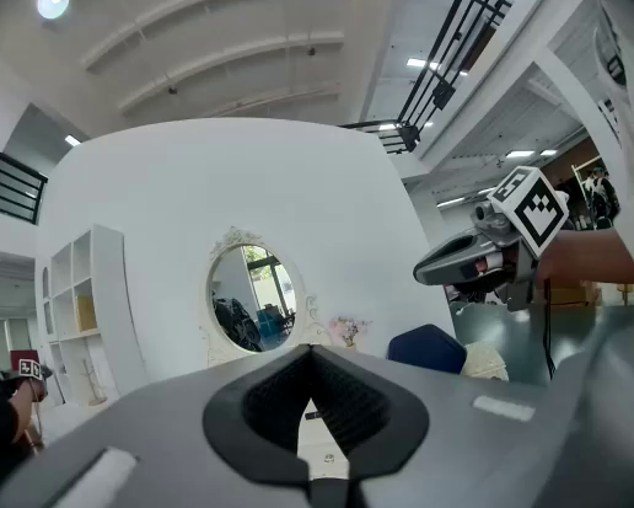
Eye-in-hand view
[INFO] pixel <202, 188> camera depth (m): 0.94
[INFO] distance from camera to pixel <261, 108> (m): 3.39
[INFO] farther item, pixel <219, 115> vs pixel <332, 363>: pixel <219, 115>
